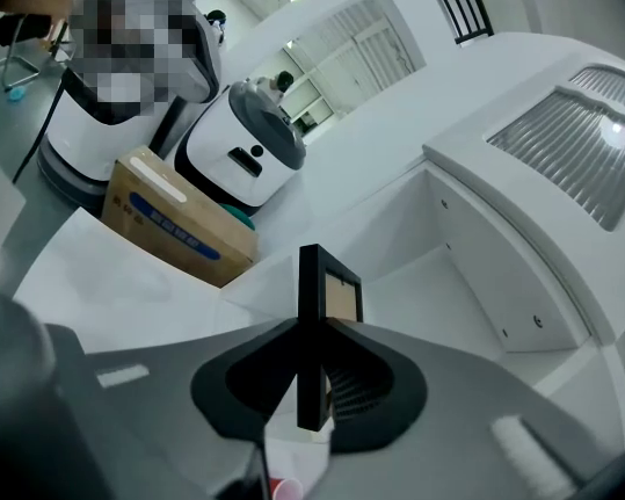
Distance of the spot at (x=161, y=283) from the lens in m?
0.297

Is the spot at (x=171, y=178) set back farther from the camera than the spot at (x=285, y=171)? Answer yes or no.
no

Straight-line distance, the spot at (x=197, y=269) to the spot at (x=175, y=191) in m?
0.339

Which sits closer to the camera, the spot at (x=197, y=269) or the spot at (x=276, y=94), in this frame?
spot at (x=197, y=269)

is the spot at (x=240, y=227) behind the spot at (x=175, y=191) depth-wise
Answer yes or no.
yes

